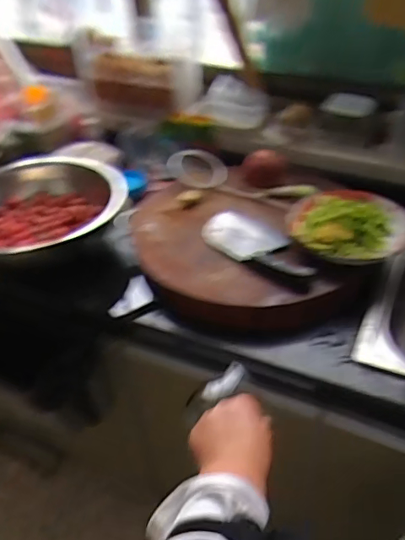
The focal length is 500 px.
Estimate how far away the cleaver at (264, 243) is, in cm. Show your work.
Edges: (202, 227), (316, 270)
Physical span ≈ 21.1 cm
Span in pixels = sqrt((316 - 202)^2 + (270 - 227)^2) = 122 px
Distance = focal length * physical span / span in pixels = 500 * 21.1 / 122 = 86.5 cm
